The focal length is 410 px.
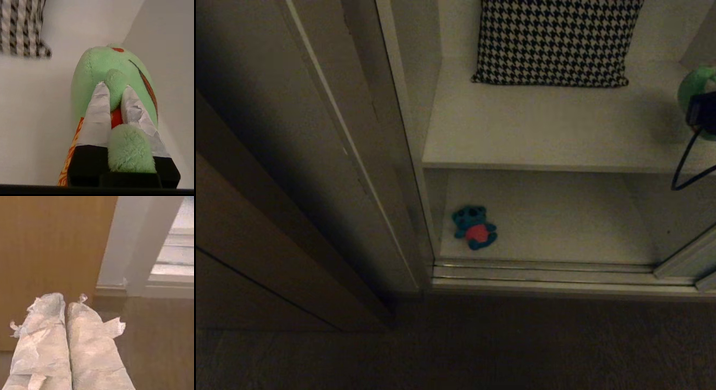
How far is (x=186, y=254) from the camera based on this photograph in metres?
0.83

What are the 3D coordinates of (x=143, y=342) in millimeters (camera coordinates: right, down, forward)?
(86, 96, 809)

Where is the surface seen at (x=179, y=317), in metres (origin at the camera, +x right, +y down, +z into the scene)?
(0.156, 0.051, 0.846)

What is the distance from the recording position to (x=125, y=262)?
0.73m

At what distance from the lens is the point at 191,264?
82.4 centimetres

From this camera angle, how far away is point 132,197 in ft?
1.91

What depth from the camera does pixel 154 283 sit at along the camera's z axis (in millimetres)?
826

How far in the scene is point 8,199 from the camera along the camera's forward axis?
0.40 m

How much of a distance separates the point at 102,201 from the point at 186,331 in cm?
48.1

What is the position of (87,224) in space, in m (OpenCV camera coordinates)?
(-0.012, -0.072, 0.442)

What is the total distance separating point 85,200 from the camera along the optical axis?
409 millimetres

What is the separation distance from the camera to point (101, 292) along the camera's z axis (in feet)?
2.58

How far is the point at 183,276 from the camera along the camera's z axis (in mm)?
815
